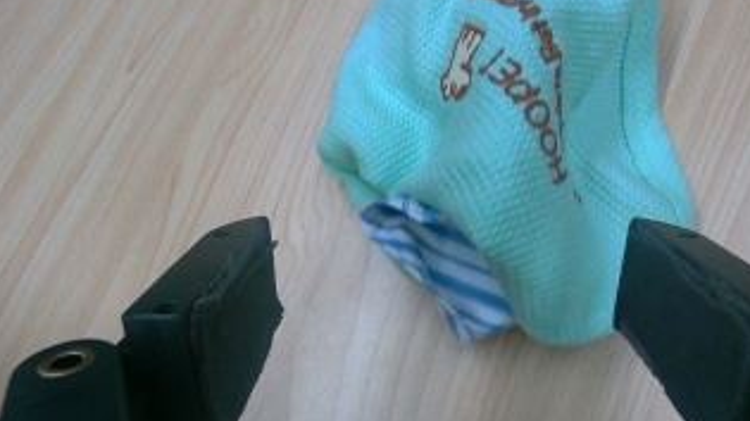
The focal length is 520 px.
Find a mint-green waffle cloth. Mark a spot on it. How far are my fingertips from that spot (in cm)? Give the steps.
Where the fingertips would meet: pixel (455, 268), depth ≈ 11.2 cm
Mint-green waffle cloth: pixel (496, 124), depth ≈ 13.9 cm
Ahead = object depth − fingertip depth = 13.9 − 11.2 = 2.7 cm
Right of the fingertips ≈ 1.3 cm
Down from the fingertips ≈ -3.8 cm
Straight-line distance = √(ahead² + right² + down²) = √(2.7² + 1.3² + (-3.8)²) = 4.8 cm
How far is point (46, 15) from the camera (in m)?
0.30
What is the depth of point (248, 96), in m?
0.24
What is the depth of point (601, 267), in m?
0.16
